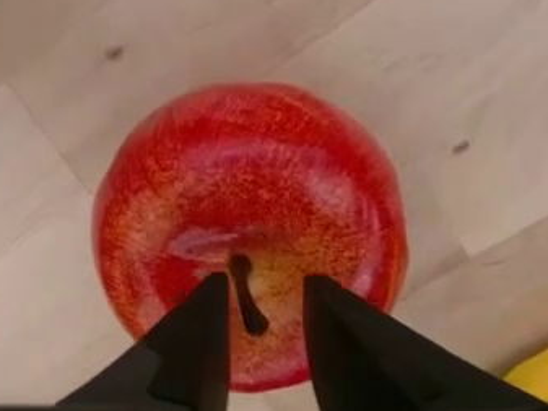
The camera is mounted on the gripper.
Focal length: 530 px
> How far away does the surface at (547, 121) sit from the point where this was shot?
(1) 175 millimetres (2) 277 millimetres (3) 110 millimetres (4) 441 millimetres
1
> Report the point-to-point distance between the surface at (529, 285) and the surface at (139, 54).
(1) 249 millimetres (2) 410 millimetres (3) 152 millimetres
3
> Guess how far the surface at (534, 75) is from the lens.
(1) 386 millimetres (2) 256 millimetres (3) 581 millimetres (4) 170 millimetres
4
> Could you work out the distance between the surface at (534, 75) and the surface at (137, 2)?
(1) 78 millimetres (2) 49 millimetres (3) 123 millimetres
3
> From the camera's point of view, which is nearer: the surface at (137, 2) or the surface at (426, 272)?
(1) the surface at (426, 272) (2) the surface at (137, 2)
2
